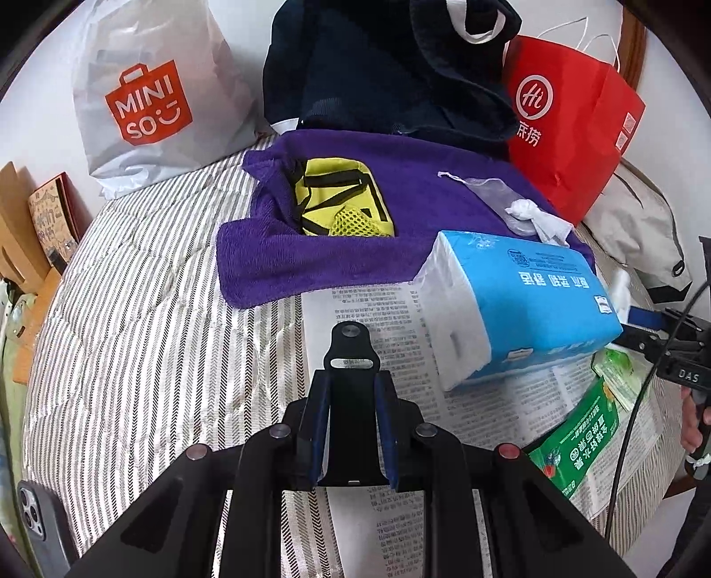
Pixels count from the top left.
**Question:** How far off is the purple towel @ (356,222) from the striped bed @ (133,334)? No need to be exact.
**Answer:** about 184 mm

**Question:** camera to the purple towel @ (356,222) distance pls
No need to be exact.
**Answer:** about 189 mm

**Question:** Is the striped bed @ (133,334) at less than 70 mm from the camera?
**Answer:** no

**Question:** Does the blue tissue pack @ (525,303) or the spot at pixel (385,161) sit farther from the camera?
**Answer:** the spot at pixel (385,161)

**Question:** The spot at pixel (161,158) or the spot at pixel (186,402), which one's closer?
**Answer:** the spot at pixel (186,402)

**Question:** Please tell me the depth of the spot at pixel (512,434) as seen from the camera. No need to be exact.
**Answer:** about 141 mm

